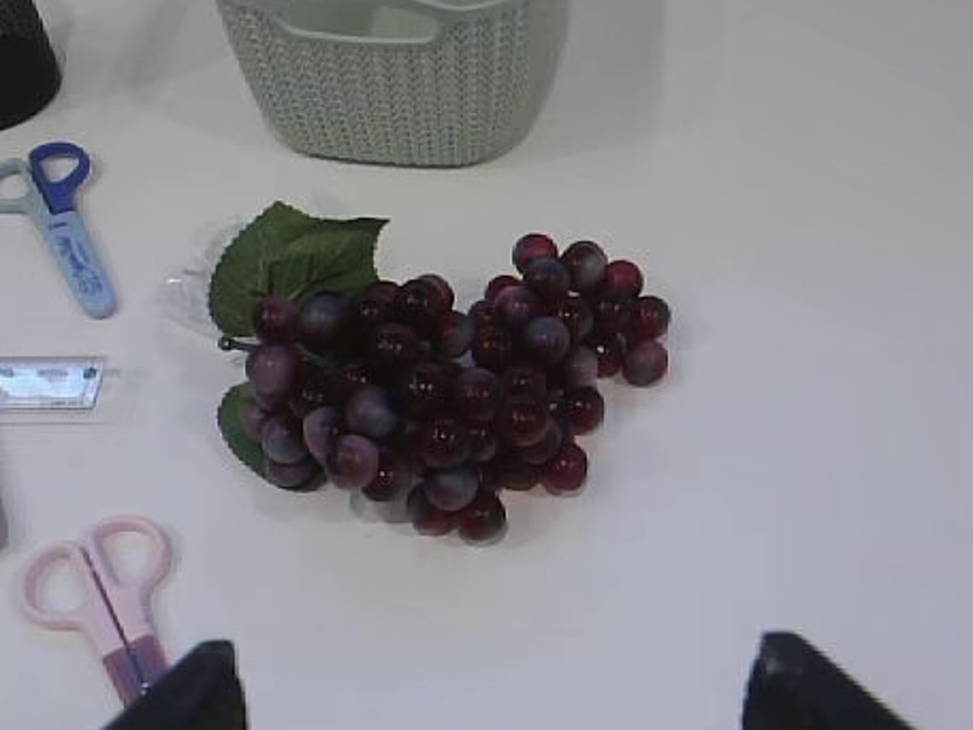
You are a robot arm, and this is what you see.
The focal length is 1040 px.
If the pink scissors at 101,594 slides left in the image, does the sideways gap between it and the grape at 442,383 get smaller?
No.
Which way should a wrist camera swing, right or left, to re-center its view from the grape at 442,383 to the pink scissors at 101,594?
Left.
